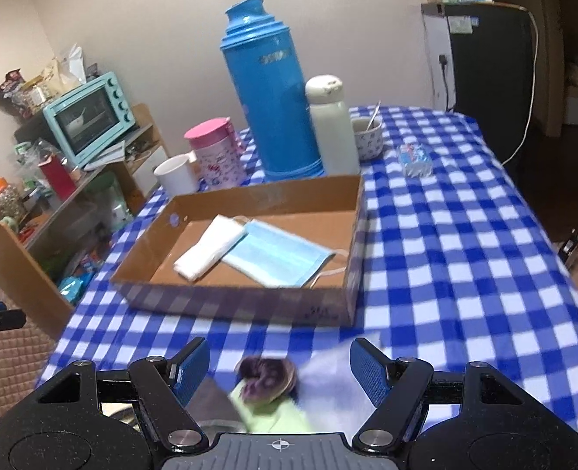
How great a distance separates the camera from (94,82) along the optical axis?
1088mm

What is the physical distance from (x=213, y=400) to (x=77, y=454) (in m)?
0.237

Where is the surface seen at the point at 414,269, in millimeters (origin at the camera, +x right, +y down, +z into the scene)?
(156, 40, 384)

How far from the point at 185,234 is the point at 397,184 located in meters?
0.384

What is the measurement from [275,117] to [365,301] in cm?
35.2

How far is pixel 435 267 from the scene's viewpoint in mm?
375

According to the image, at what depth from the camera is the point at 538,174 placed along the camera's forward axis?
1.627 meters

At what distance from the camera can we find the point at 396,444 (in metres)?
0.052

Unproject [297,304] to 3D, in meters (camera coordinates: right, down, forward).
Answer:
(0.009, 0.073, 0.338)

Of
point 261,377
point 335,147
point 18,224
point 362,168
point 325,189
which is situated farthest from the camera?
point 18,224

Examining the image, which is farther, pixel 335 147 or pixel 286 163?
pixel 286 163

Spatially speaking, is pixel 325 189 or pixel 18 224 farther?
pixel 18 224

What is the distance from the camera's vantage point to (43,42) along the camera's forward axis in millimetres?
1068

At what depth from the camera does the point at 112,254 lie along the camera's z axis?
0.606 m

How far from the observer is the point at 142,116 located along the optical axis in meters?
1.349

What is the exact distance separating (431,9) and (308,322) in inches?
40.94

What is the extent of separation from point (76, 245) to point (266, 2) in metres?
1.207

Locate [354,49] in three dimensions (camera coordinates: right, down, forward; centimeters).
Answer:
(25.0, -70.6, 108.0)

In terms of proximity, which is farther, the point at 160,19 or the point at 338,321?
the point at 160,19

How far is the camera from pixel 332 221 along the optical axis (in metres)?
0.492

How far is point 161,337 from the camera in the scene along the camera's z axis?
401 mm

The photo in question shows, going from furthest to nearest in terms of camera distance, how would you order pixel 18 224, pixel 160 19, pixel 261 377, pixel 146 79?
pixel 146 79
pixel 160 19
pixel 18 224
pixel 261 377

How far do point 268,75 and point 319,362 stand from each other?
0.440 metres
